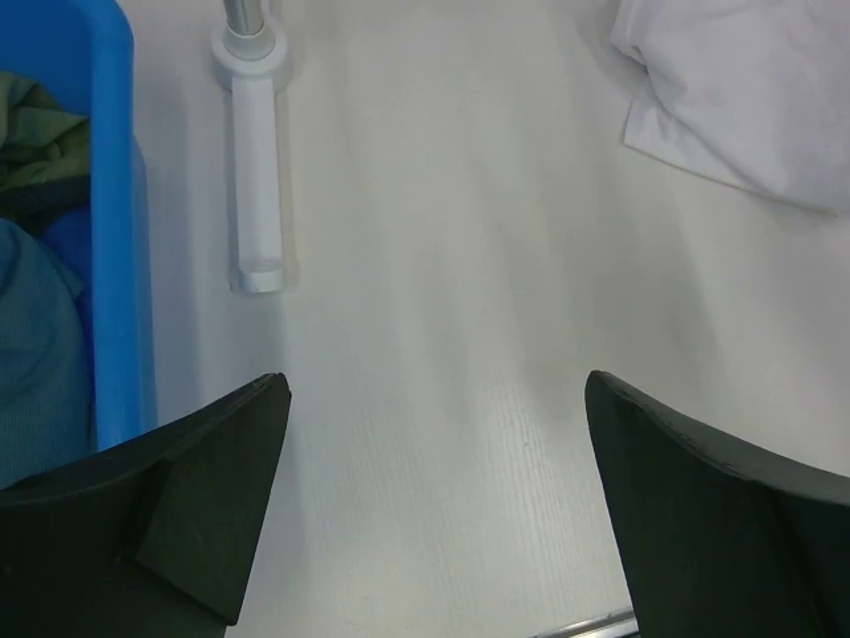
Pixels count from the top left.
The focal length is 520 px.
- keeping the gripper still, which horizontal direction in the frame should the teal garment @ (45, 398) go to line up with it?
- right
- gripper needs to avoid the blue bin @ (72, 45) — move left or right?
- right
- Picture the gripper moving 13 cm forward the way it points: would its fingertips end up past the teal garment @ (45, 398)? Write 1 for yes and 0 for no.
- 1
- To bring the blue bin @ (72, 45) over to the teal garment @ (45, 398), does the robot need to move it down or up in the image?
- down
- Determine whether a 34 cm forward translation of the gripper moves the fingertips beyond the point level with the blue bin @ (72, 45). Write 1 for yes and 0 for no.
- 1
